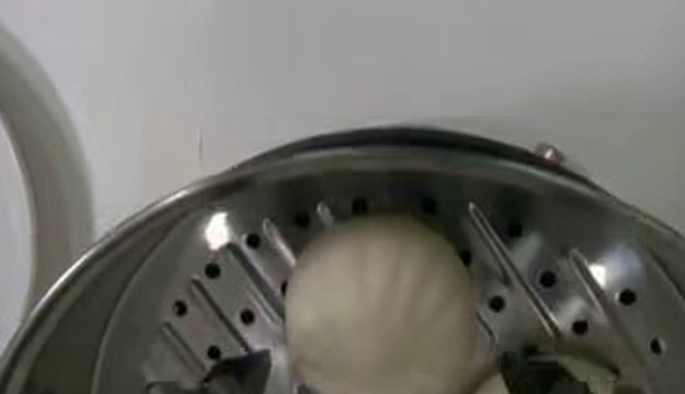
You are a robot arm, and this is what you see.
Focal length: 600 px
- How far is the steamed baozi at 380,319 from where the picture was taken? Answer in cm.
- The depth of the steamed baozi at 380,319 is 23.6 cm.
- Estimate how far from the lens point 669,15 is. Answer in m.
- The distance from the camera to point 669,15 is 0.355 m.
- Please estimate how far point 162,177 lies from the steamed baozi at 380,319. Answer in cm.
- Going straight from point 162,177 to the steamed baozi at 380,319 covers 22.6 cm.
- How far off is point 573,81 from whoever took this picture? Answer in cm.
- Looking through the camera, point 573,81 is about 36.7 cm away.
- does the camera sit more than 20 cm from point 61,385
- Yes
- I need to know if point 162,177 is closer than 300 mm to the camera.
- No
